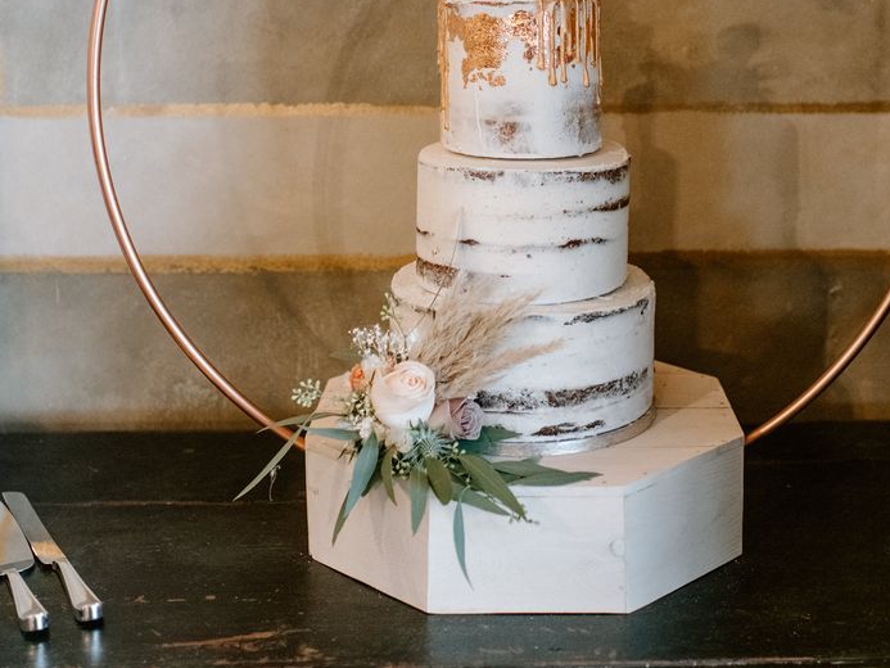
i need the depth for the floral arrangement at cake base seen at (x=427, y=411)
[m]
1.865 m

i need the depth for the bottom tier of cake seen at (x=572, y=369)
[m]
1.932 m

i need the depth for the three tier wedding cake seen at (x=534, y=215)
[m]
1.909 m

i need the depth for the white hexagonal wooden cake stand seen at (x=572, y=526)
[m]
1.878 m

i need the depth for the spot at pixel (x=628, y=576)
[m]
1.894 m

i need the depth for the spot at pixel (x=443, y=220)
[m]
1.940 m

